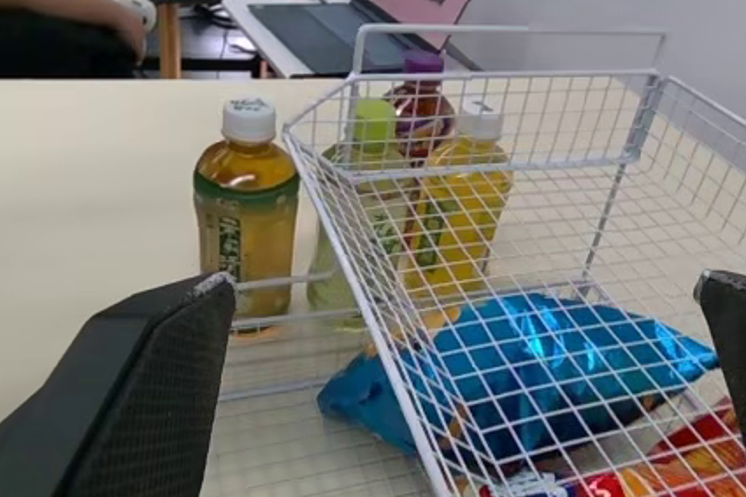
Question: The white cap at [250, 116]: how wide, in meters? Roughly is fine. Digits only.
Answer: 0.03

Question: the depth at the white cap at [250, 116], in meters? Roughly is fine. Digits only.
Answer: 0.37

